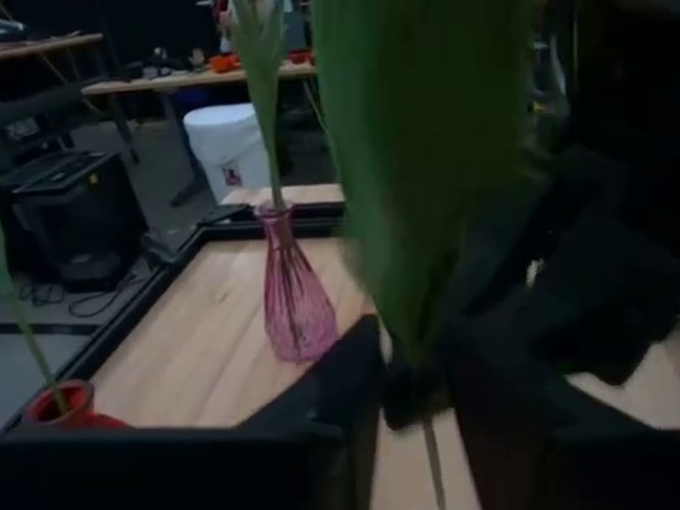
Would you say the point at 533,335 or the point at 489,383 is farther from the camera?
point at 533,335

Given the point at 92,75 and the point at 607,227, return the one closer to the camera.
point at 607,227

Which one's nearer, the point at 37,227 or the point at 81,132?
point at 37,227

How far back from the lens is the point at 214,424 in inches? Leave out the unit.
15.2

